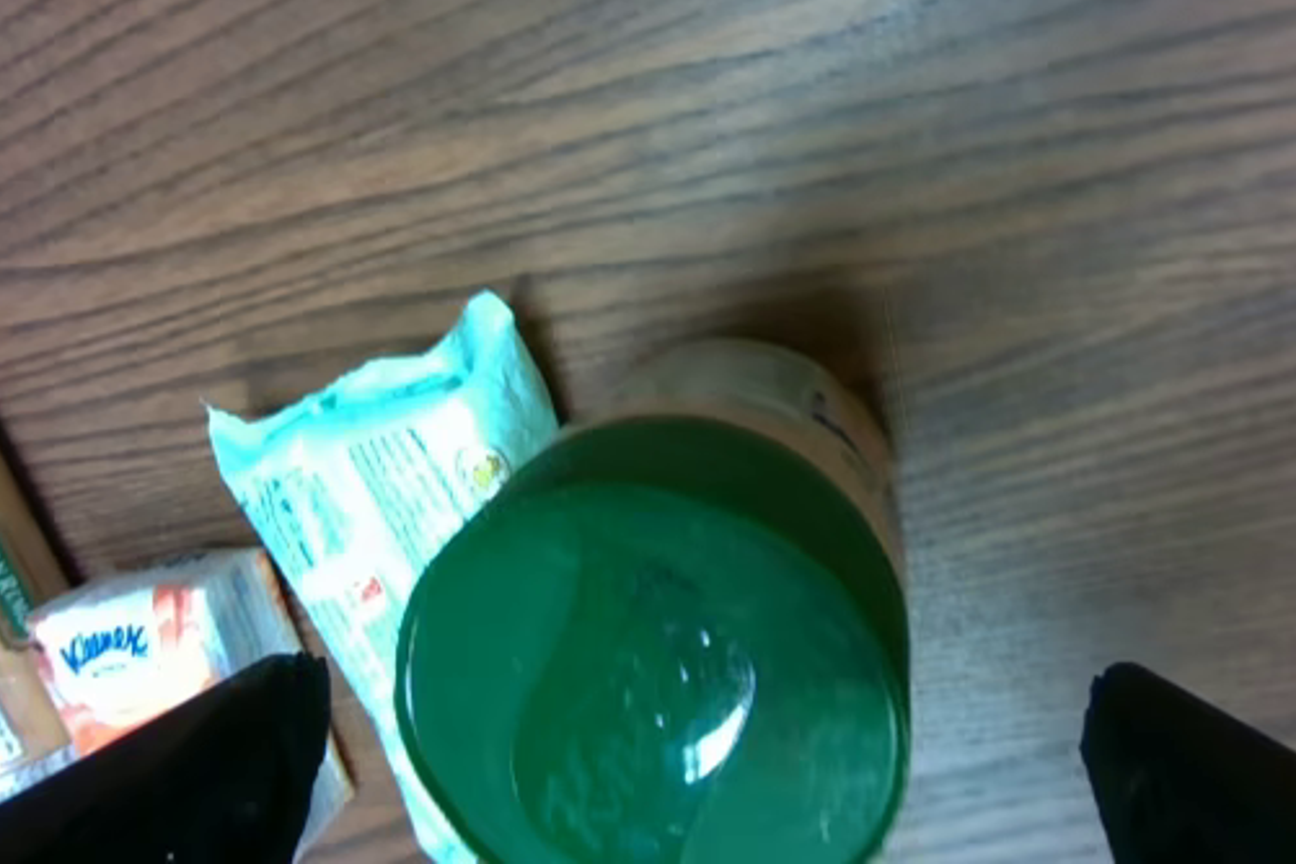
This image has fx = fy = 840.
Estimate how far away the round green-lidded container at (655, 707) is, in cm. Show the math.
Physical size: about 6.2 cm
Opposite edges: (410, 602), (904, 602)
Apparent size = 904 - 410 = 494 px
Depth = focal length * physical size / apparent size = 840 * 6.2 / 494 = 10.5 cm
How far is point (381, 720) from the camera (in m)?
0.19
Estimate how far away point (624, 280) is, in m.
0.18
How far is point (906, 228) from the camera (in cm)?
16.3
